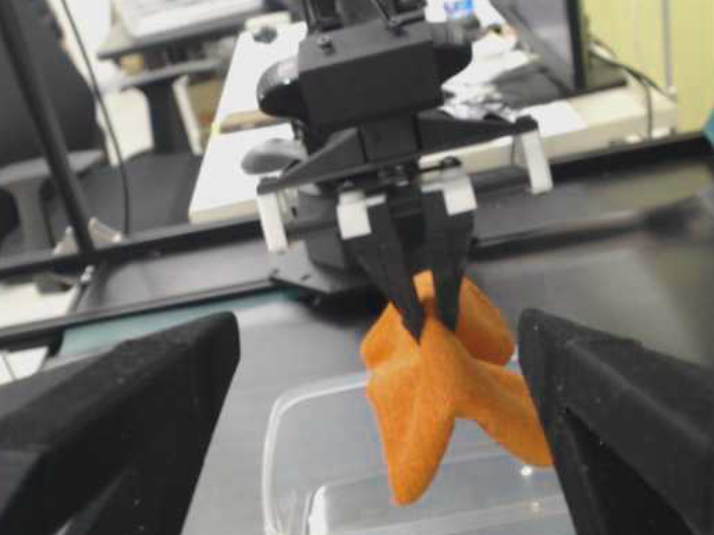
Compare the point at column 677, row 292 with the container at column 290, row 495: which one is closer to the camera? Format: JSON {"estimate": "container at column 290, row 495"}
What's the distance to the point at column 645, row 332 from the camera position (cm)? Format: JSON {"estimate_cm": 68.4}
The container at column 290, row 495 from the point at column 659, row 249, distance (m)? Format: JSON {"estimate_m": 0.405}
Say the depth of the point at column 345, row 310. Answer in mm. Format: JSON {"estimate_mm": 793}
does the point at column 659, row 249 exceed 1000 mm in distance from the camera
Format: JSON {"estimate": false}
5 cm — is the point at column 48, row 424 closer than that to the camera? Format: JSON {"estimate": false}
